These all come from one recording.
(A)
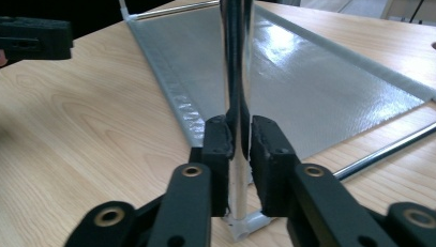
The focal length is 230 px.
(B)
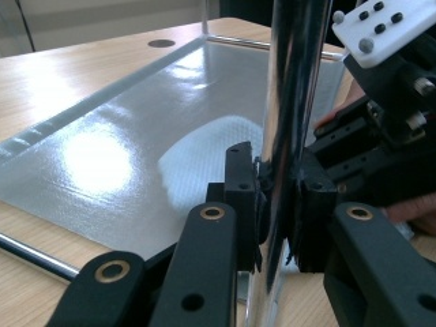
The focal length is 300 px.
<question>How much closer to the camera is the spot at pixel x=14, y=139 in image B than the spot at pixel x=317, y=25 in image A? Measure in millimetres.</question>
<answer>122mm</answer>
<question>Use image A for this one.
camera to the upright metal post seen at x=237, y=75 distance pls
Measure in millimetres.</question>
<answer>75mm</answer>
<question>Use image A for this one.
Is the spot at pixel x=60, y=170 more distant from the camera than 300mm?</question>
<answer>no</answer>
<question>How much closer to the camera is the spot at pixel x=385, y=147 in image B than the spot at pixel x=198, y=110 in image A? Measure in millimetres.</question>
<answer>114mm</answer>
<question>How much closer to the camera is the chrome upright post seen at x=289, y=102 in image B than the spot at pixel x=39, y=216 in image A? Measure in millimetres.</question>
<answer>103mm</answer>
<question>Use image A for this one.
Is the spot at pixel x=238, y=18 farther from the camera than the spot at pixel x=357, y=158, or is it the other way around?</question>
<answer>the spot at pixel x=357, y=158</answer>
